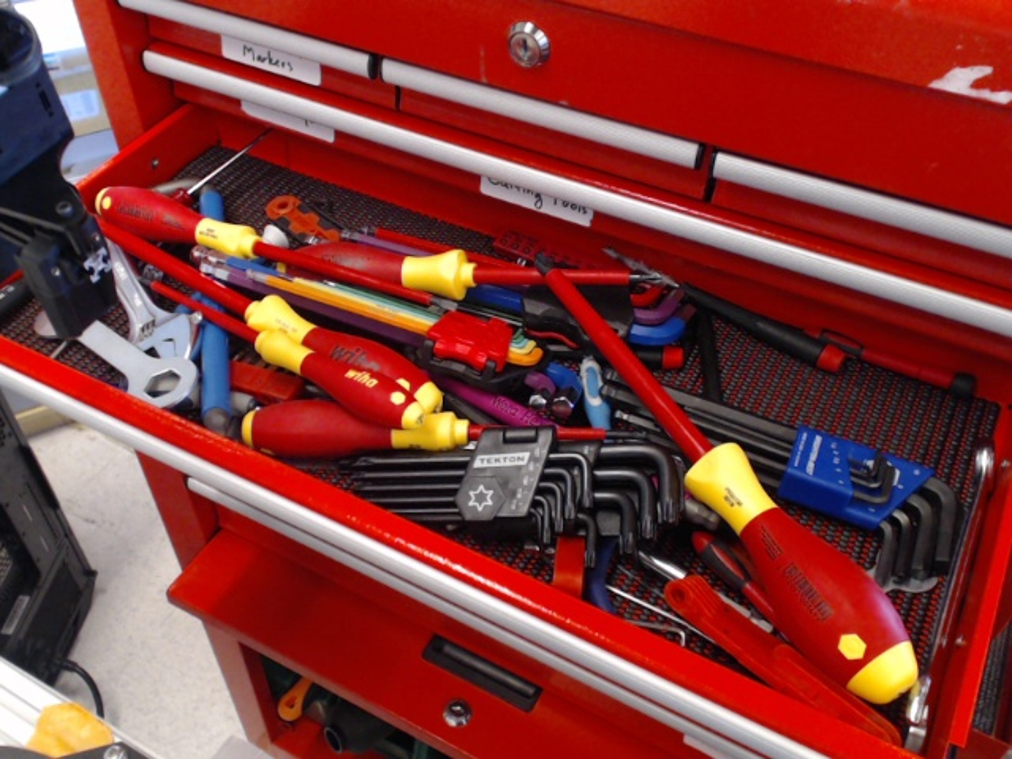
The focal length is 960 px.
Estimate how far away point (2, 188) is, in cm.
32.6
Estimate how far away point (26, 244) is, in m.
0.34
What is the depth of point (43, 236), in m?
0.32
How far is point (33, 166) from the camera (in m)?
0.33
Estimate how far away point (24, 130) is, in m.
0.33
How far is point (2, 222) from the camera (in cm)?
32.5
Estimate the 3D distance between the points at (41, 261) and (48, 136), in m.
0.04
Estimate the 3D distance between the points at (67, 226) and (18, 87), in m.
0.05
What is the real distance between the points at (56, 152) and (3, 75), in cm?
3.5
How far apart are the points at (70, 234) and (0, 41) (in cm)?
6.7
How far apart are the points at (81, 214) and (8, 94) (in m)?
0.04
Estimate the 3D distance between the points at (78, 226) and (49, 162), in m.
0.04
